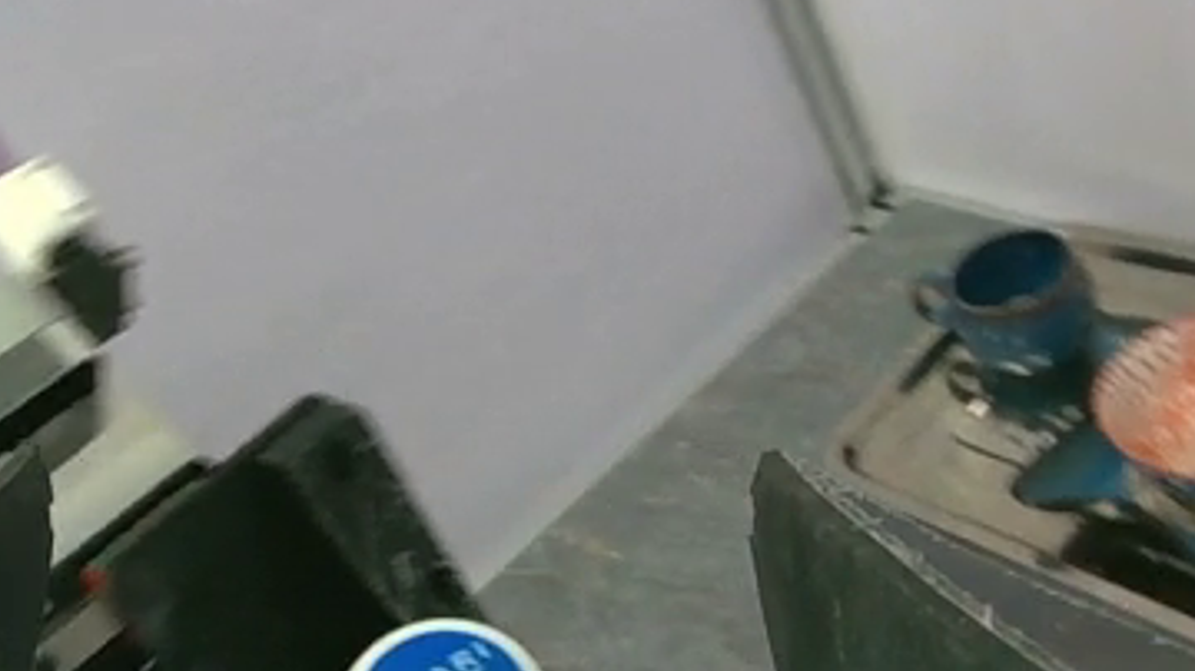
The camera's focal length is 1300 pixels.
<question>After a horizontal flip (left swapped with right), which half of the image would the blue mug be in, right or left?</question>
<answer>left</answer>
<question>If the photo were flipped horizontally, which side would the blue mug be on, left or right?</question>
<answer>left</answer>
